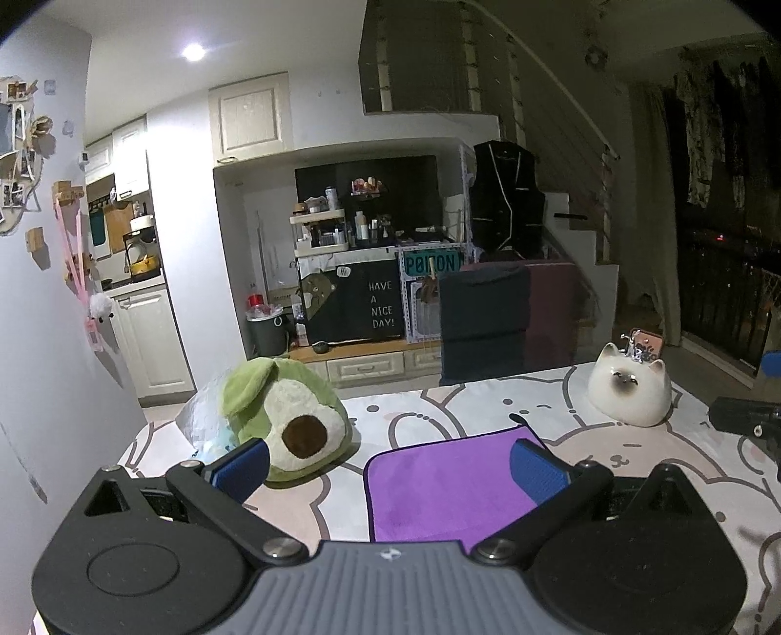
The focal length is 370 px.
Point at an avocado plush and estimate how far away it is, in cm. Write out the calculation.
Position in the image: (275, 400)
Edges: (252, 360), (319, 468)
Size in the image = sqrt((319 - 252)^2 + (468 - 360)^2) = 127 px
Actual size ≈ 19.2 cm
Depth = focal length * actual size / size in the image = 370 * 19.2 / 127 = 55.9 cm
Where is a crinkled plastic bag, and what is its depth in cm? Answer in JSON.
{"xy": [210, 433], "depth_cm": 48.5}
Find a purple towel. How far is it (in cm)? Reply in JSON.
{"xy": [443, 490], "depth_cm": 47.9}
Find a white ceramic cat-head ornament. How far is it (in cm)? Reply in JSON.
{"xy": [630, 391], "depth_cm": 53.3}
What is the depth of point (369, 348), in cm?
231.6
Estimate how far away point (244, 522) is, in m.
0.07
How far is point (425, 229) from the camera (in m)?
2.35
